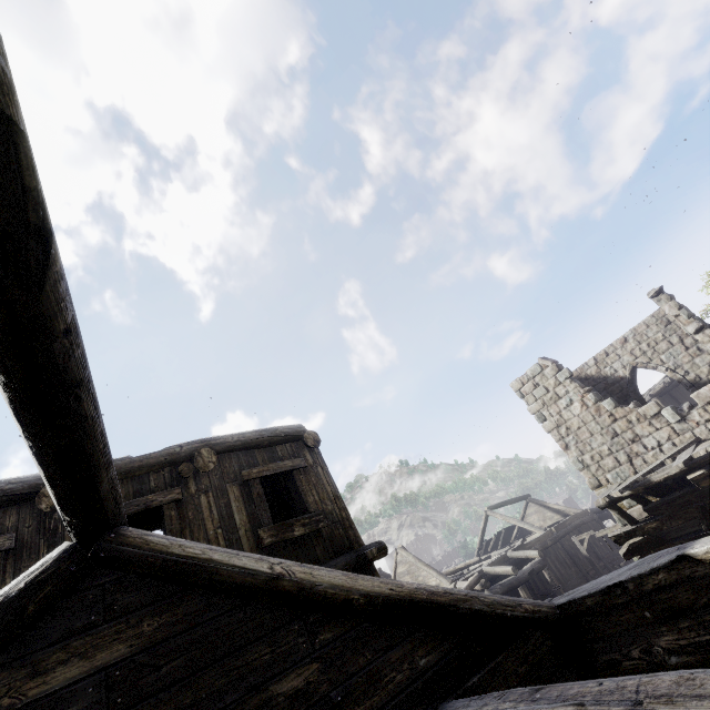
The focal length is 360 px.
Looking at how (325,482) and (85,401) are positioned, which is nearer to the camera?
(85,401)

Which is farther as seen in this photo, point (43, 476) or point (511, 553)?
point (511, 553)

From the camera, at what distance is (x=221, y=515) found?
6141mm

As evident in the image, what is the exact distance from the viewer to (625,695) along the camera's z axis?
1.79 m

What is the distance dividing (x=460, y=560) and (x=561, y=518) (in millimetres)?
53304

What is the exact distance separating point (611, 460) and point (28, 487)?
1590 centimetres

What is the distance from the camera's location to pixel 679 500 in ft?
33.4

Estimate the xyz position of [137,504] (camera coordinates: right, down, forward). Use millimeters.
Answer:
(-3478, 2381, 5664)

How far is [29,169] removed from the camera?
1.47m

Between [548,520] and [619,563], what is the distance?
18.6 feet

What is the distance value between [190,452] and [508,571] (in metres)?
20.5

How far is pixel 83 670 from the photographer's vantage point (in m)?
2.60

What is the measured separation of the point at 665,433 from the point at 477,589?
13142mm

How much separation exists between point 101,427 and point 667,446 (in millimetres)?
15120

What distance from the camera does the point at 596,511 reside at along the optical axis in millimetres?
27375

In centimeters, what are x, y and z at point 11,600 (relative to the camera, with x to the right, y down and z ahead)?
(-254, 182, 262)

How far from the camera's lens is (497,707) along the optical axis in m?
2.35

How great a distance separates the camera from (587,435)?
520 inches

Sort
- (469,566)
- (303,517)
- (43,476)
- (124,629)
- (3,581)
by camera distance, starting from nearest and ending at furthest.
(43,476) → (124,629) → (3,581) → (303,517) → (469,566)

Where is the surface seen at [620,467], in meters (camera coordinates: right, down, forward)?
(9.30, 3.94, 12.42)

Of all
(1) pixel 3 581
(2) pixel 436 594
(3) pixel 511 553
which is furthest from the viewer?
(3) pixel 511 553

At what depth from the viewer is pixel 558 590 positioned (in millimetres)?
19812

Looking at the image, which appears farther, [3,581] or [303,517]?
[303,517]
